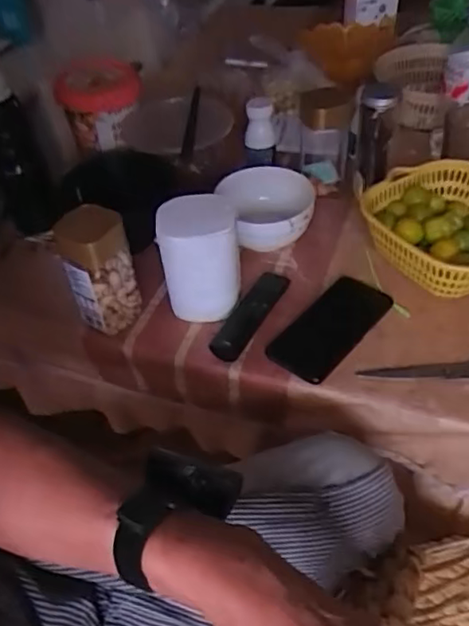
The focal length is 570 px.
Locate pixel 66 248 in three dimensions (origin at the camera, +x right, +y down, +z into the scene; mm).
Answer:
(-181, -69, 611)

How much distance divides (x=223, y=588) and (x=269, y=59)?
103.5 centimetres

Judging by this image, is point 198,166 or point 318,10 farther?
point 318,10

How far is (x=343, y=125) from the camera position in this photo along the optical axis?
78.1cm

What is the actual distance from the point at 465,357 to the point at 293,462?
0.818 ft

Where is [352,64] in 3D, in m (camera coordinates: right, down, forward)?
(0.219, -0.463, 1.067)

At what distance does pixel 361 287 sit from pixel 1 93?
0.498 meters

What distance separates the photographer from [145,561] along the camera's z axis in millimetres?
336

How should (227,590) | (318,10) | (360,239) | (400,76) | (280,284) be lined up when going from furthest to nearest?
(318,10) > (400,76) > (360,239) > (280,284) > (227,590)

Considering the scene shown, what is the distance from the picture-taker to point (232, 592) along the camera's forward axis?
32.0cm

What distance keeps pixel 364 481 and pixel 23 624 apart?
28.6cm

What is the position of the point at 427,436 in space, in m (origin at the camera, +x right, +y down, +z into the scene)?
(0.204, 0.130, 0.600)

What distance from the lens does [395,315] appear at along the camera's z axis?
0.668 meters

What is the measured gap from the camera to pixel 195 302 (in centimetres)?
66.7

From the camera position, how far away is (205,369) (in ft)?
2.127

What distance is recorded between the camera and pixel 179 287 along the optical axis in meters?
0.665

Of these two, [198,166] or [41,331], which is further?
[198,166]

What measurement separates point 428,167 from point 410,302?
0.187 meters

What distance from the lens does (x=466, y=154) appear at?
770 mm

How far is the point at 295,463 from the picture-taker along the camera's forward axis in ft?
1.627

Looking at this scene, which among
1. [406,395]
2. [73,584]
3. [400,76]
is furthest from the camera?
[400,76]

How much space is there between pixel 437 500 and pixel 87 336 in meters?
0.451

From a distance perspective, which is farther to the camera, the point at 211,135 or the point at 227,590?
the point at 211,135
